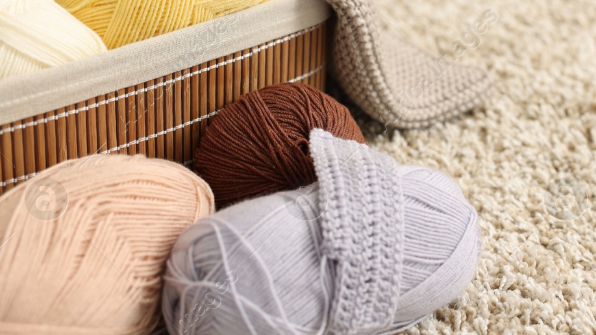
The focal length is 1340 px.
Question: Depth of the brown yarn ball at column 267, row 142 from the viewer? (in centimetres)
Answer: 62.2 centimetres

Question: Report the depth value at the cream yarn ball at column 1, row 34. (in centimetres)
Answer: 59.3 centimetres

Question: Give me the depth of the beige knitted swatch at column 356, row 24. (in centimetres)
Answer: 67.2 centimetres

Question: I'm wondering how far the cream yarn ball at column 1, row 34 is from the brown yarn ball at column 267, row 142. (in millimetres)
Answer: 128 millimetres

